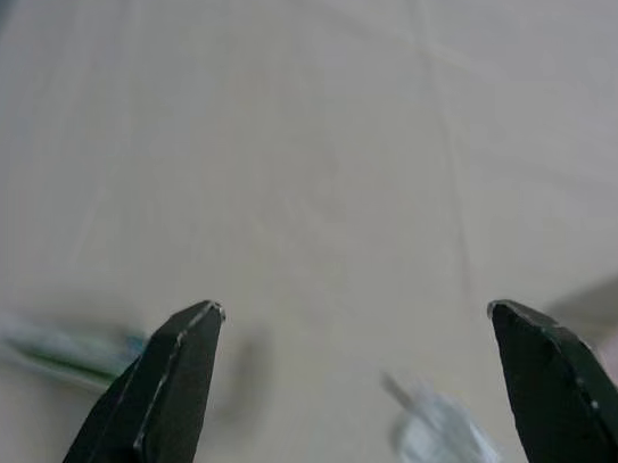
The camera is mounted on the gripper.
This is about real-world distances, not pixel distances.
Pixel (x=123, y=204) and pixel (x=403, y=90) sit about 23 cm from each other.
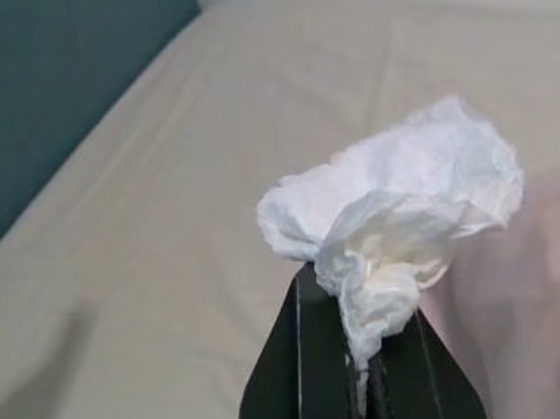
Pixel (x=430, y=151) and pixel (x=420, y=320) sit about 3 cm from each other.
